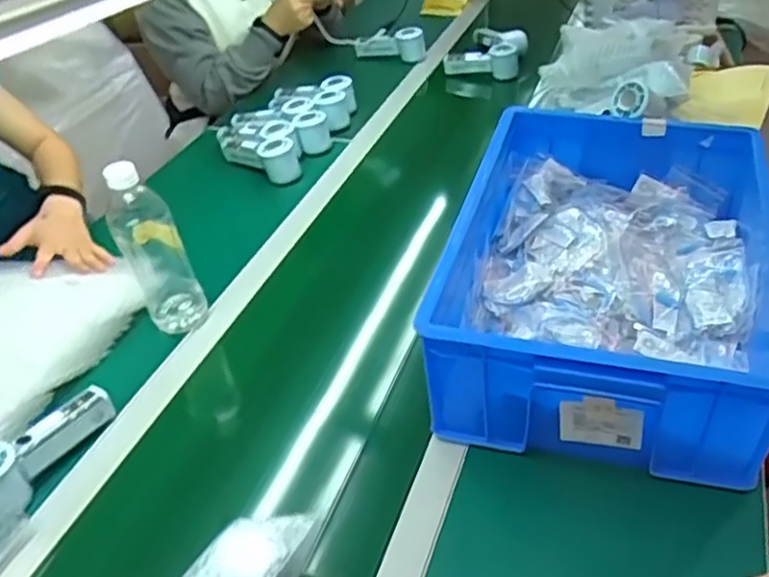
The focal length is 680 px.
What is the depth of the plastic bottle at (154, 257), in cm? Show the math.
Edges: (111, 162), (191, 330)
Physical size ≈ 22.4 cm
Apparent size = √((191 − 111)² + (330 − 162)²) = 186 px
Distance = focal length × physical size / apparent size = 680 × 22.4 / 186 = 81.9 cm
